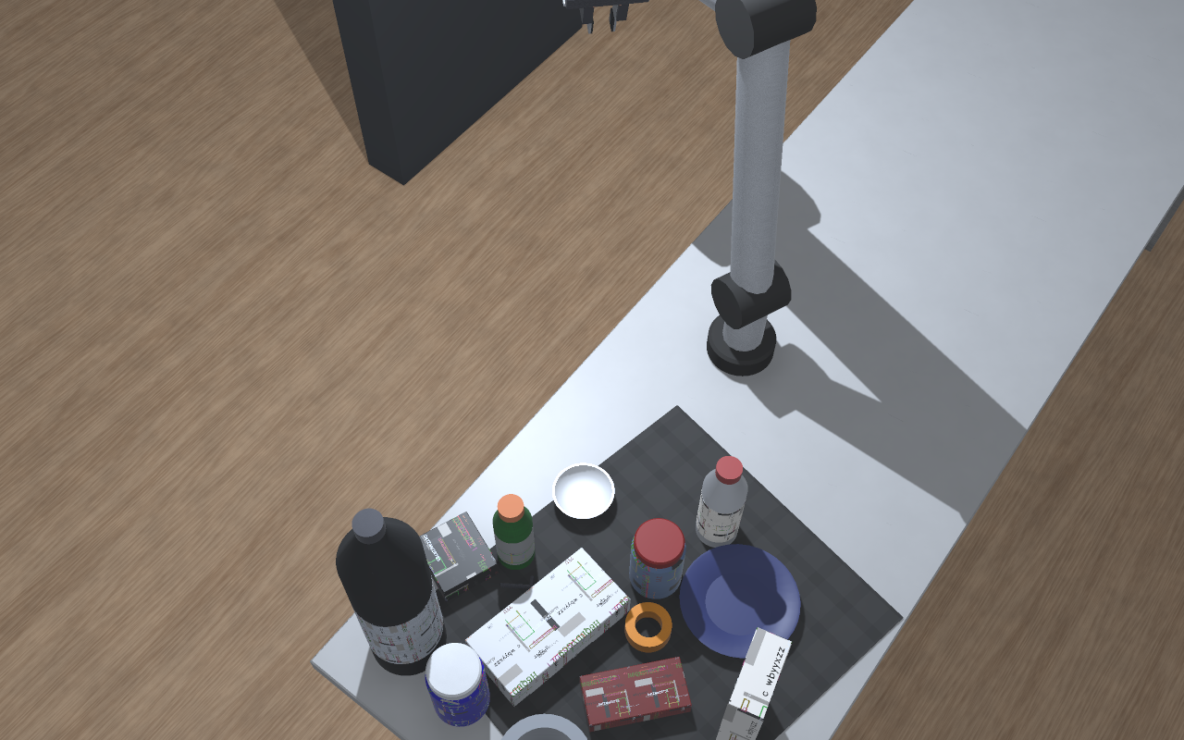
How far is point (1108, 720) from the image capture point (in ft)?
6.58

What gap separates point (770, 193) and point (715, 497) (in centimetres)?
35.1

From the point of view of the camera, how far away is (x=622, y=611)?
1.37 meters

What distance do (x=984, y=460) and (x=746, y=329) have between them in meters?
0.35

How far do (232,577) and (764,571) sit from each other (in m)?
1.14

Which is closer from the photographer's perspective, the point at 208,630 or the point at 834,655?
the point at 834,655

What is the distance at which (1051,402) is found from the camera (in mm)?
2353

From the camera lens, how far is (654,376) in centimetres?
157.8

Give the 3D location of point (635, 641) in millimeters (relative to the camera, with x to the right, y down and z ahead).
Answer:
(50, 313, 1355)

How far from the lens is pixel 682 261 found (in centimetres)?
168.6

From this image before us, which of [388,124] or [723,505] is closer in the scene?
[723,505]

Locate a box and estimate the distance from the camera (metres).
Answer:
[548, 625], 1.344 metres

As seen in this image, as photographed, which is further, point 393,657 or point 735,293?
point 735,293

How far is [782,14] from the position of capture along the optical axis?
1.16 metres

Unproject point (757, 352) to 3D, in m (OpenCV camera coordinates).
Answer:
(0.219, -0.023, 1.558)

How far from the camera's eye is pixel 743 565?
4.654 feet

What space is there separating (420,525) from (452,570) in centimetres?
82.3

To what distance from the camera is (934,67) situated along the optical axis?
1908 mm
